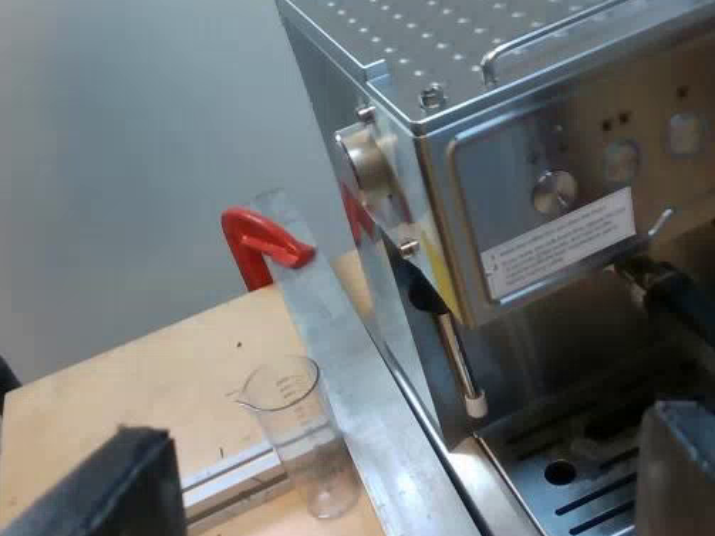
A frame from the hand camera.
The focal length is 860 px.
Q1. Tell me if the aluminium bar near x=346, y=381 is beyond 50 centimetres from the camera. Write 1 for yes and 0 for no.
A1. 1

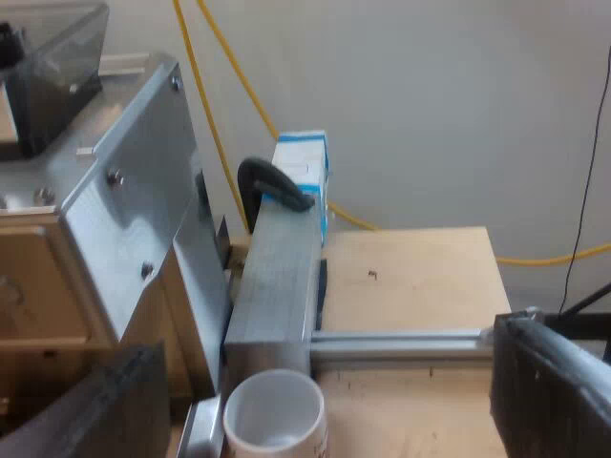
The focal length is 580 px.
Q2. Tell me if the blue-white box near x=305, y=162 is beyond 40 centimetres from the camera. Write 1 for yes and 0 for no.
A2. 1

